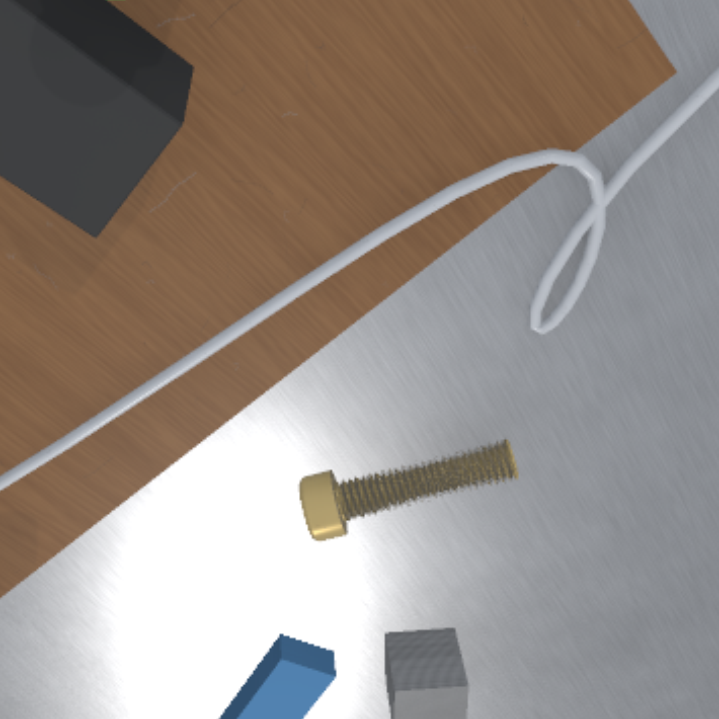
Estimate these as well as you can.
pixel (290, 211) depth (meters): 0.376
the bolt at (377, 491) distance from viewpoint (meters): 0.435
straight-line distance the cube at (426, 683) to the bolt at (377, 491) (meters): 0.120
depth reading for the cube at (426, 683) (meters): 0.486
